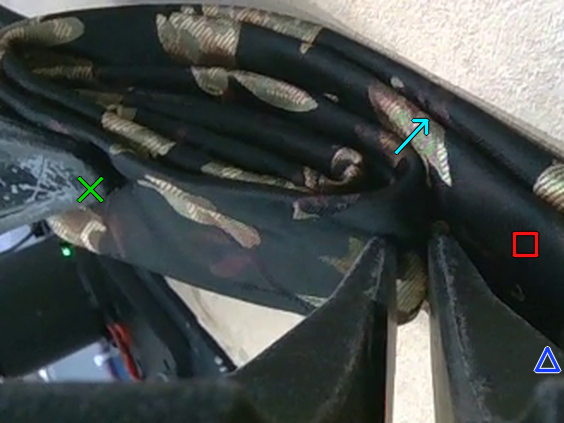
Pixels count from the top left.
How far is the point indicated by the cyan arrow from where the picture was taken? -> Approx. 5.3 in.
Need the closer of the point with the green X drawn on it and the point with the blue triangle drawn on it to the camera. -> The point with the blue triangle drawn on it.
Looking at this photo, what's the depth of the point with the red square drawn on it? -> Approx. 4.8 in.
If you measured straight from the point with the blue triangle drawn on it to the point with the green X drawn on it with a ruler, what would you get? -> Approx. 4.5 in.
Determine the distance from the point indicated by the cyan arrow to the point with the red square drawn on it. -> Approx. 1.2 in.
